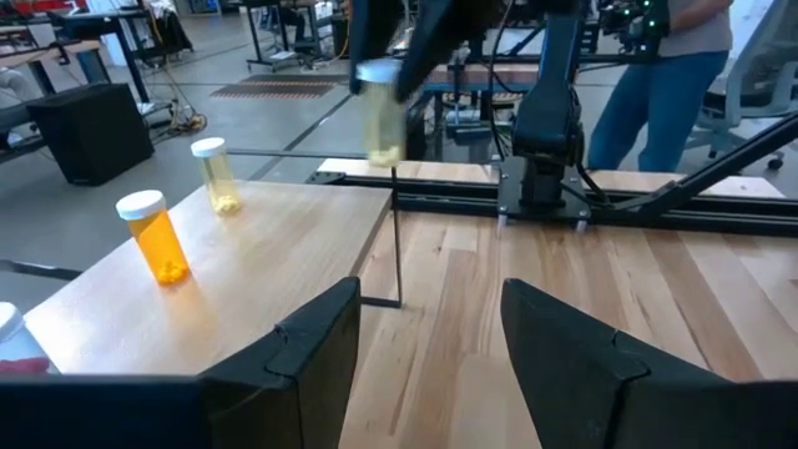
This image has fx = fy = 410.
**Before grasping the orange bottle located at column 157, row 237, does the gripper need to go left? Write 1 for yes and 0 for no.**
1

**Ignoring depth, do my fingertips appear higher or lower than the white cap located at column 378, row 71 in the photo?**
lower

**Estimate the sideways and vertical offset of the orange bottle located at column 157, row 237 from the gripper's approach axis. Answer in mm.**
left: 169 millimetres, down: 39 millimetres

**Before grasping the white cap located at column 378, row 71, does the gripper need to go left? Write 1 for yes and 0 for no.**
1

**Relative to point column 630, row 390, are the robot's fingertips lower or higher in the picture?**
higher

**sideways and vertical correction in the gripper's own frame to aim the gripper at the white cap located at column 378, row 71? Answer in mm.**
left: 22 millimetres, up: 60 millimetres

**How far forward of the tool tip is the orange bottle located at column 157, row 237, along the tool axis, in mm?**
about 145 millimetres

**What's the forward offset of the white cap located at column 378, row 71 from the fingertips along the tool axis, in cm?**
about 10.7 centimetres

